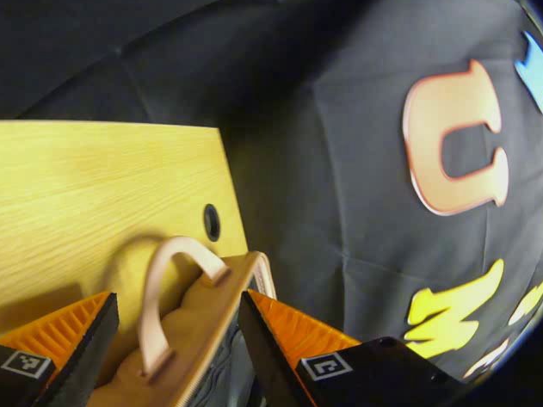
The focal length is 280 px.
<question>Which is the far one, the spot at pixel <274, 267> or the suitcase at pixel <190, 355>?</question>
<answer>the spot at pixel <274, 267></answer>
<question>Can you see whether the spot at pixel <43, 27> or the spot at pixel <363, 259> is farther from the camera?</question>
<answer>the spot at pixel <363, 259></answer>
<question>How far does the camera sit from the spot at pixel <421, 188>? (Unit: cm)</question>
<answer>40.6 centimeters</answer>
